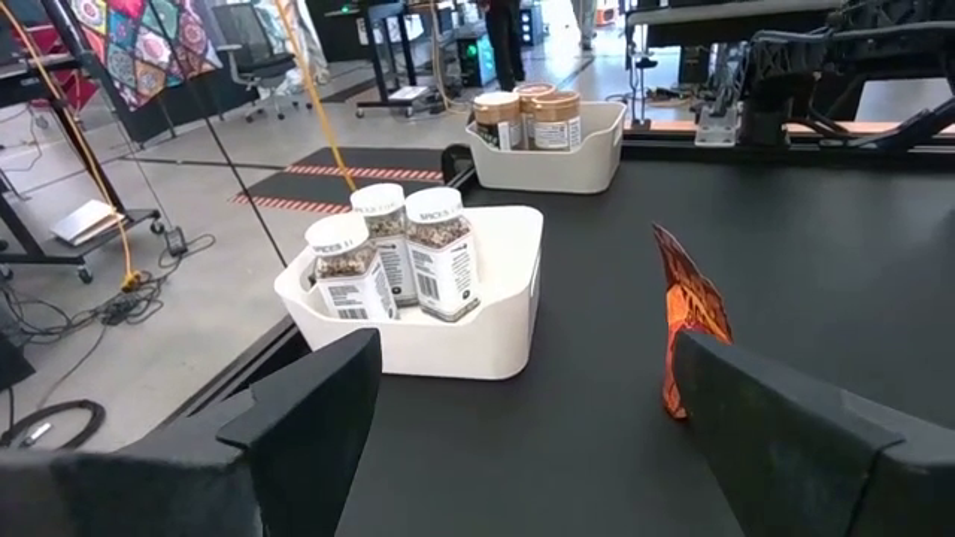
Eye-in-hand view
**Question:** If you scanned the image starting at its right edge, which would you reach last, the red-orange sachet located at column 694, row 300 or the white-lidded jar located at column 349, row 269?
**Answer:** the white-lidded jar

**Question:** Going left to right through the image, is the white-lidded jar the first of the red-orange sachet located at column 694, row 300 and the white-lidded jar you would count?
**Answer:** yes

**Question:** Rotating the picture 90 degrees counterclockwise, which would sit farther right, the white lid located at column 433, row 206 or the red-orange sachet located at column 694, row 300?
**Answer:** the red-orange sachet

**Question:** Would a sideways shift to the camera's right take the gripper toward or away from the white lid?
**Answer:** away from

